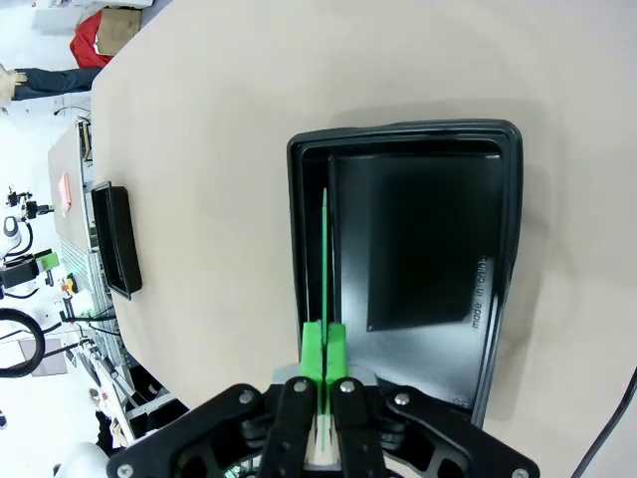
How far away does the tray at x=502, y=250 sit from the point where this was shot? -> 15.1 cm
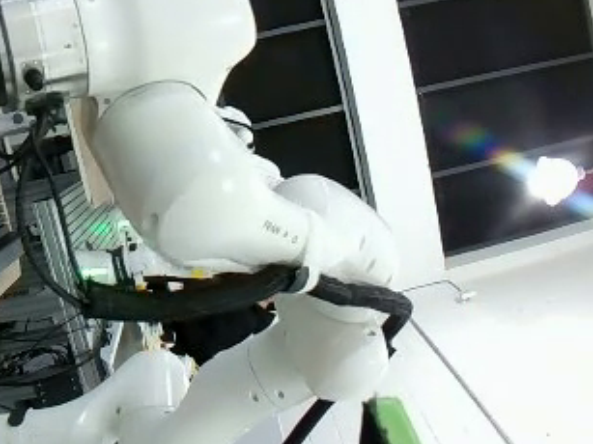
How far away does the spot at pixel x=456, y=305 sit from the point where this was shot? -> 568.7 cm
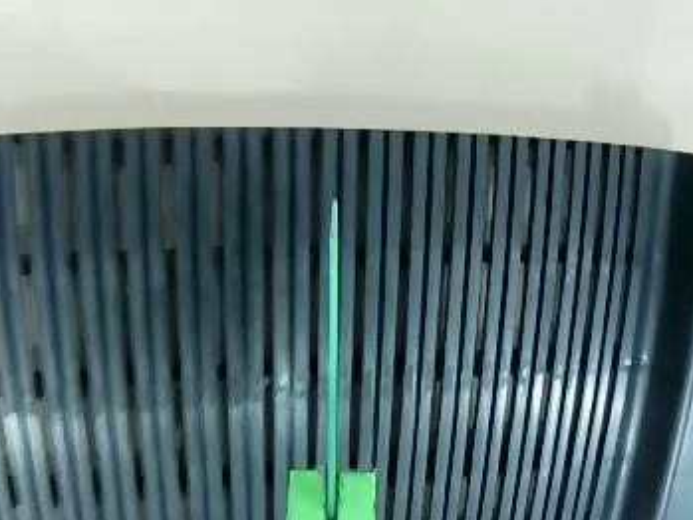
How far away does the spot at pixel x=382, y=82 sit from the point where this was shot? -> 25.5 cm
